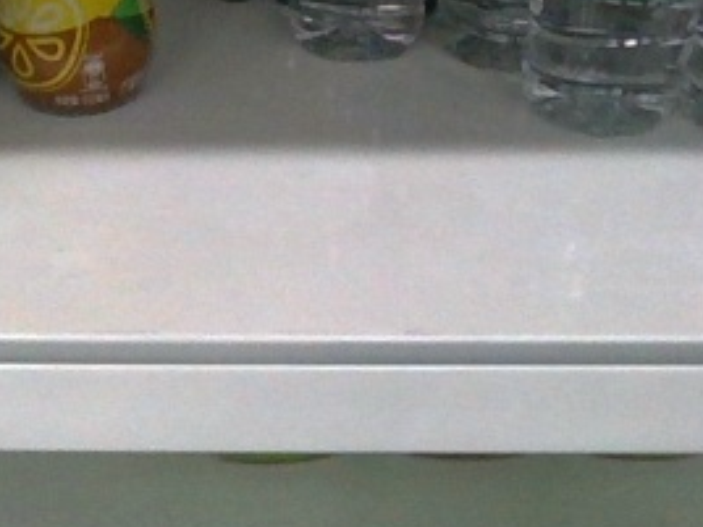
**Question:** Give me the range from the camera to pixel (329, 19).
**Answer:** Depth: 468mm.

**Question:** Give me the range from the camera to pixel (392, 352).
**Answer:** Depth: 324mm.

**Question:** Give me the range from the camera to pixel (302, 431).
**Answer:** Depth: 324mm.

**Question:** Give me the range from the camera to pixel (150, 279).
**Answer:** Depth: 339mm.

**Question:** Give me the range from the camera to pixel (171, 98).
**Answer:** Depth: 441mm.

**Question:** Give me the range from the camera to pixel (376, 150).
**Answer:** Depth: 414mm.

